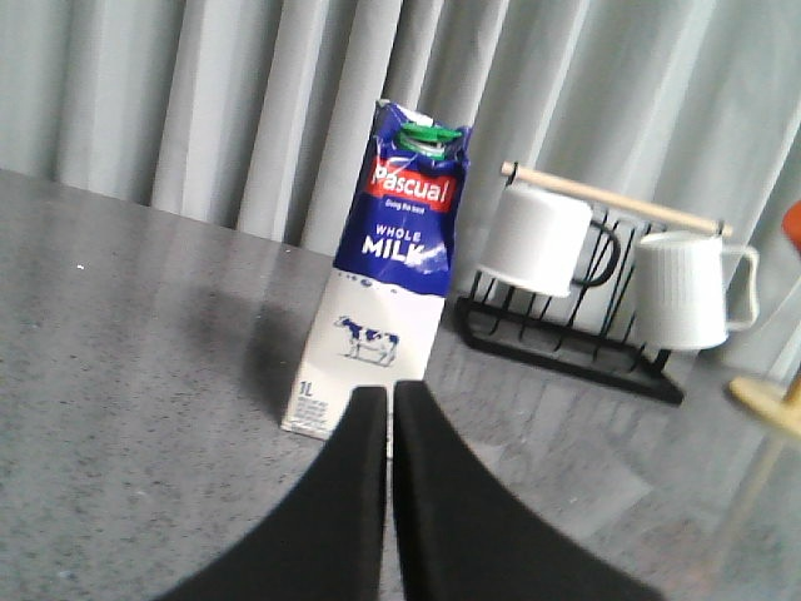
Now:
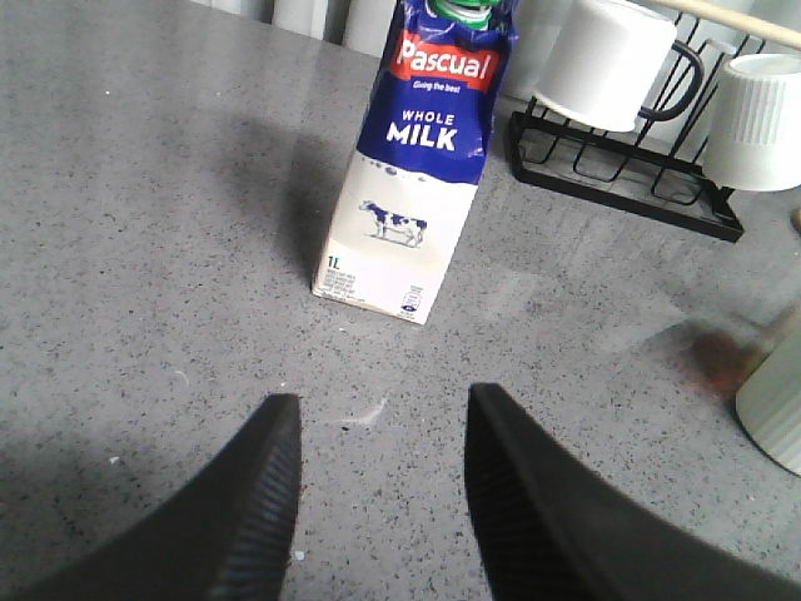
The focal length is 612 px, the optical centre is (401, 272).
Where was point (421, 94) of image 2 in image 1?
[391, 212]
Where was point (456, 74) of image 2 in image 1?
[420, 197]
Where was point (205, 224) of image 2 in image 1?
[172, 368]
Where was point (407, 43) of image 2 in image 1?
[379, 167]
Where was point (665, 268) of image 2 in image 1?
[622, 421]
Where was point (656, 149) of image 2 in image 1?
[588, 330]
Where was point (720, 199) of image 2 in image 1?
[656, 371]
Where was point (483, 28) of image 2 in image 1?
[441, 159]
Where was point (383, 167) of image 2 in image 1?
[359, 279]
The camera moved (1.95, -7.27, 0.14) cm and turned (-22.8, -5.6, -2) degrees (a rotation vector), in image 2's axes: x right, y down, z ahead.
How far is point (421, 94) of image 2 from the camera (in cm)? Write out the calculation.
Same point in image 1: (391, 212)
Lens distortion: small
Corrected for the turn = (391, 212) rotated by (22.8, 5.6, 2) degrees = (461, -59)
Parallax in y = -59 - 94 = -153 px
Pixels from centre = -59 - 272 = -331 px
Depth = (focal length · move down - pixels from centre · move ahead) / parallax = (612 · (-7.27) - (-331) · 0.14) / (-153) = (-4449.24 - (-46.34)) / (-153) = -4402.9 / (-153) = 28.8 cm
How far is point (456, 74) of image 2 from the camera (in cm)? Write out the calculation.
Same point in image 1: (420, 197)
Lens distortion: small
Corrected for the turn = (420, 197) rotated by (22.8, 5.6, 2) degrees = (496, -78)
Parallax in y = -78 - 74 = -152 px
Pixels from centre = -78 - 272 = -350 px
Depth = (focal length · move down - pixels from centre · move ahead) / parallax = (612 · (-7.27) - (-350) · 0.14) / (-152) = (-4449.24 - (-49)) / (-152) = -4400.24 / (-152) = 28.9 cm
